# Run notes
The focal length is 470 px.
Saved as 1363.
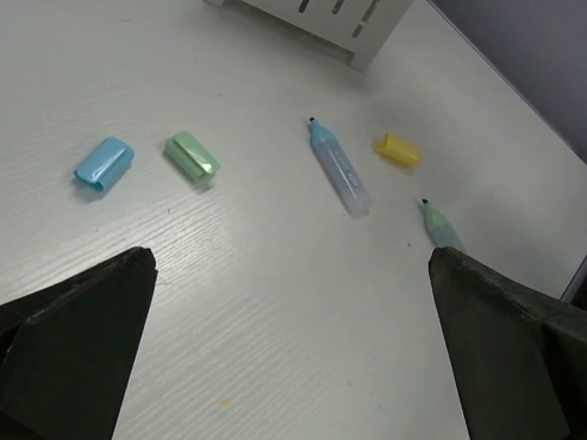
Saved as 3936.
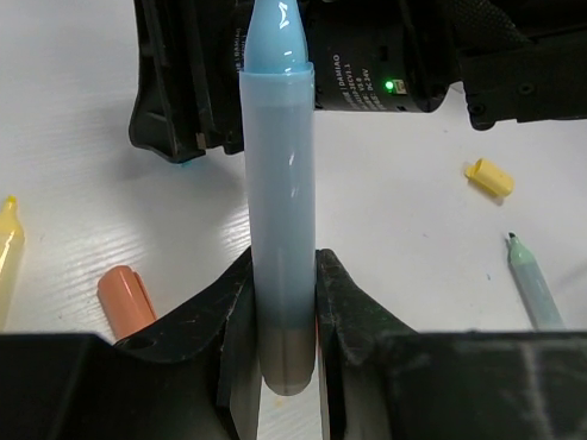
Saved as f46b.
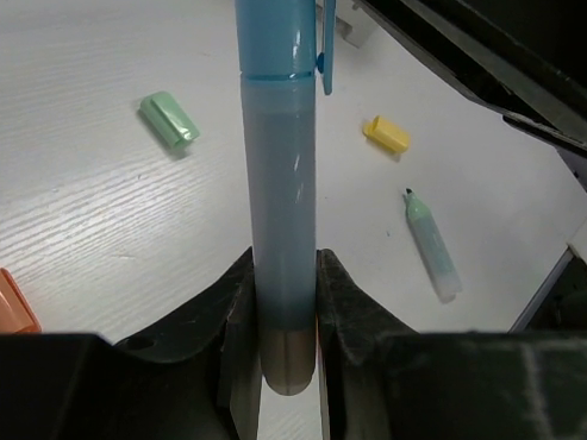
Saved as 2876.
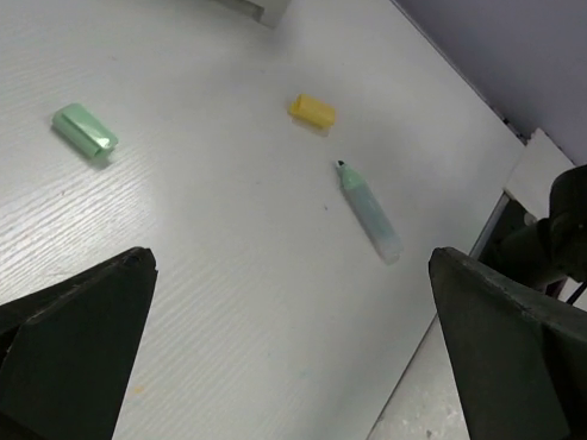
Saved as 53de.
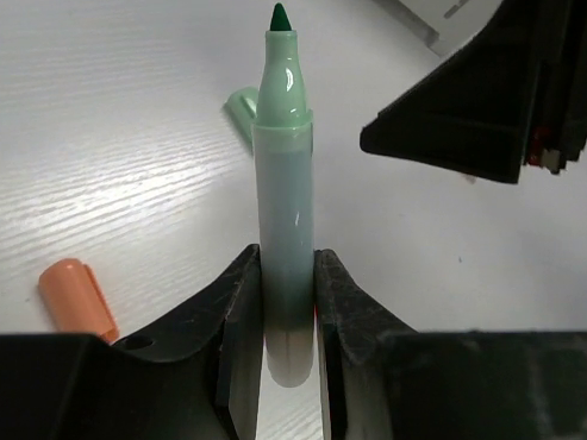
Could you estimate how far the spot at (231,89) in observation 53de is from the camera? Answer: ~12.5 inches
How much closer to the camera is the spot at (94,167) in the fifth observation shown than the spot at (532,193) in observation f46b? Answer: 11.5 inches
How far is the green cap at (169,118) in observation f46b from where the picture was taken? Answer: ~12.6 inches
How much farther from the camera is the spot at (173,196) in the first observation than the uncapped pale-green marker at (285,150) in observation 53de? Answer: 9.3 inches
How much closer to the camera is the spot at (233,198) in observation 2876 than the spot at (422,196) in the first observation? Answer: 3.1 inches
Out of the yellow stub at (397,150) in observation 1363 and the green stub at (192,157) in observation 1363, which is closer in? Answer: The green stub
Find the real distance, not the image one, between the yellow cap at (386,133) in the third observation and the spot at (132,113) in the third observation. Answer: ~8.8 inches
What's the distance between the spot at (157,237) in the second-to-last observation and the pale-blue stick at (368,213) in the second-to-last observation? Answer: ~7.5 inches
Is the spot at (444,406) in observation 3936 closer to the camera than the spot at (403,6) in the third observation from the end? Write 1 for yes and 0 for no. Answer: 1
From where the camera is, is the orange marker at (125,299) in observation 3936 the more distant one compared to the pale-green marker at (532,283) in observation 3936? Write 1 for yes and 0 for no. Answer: 0
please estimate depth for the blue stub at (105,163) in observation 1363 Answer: ~12.6 inches
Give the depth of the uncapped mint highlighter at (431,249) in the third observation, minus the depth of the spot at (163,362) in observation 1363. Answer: 4.8 inches
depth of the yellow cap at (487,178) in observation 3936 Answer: ~16.6 inches
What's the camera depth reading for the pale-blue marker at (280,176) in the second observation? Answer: ~4.0 inches
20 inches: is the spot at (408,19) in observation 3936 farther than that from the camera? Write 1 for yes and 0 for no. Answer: 0
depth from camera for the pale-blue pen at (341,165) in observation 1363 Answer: ~16.2 inches
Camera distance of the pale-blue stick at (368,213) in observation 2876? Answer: ~16.8 inches
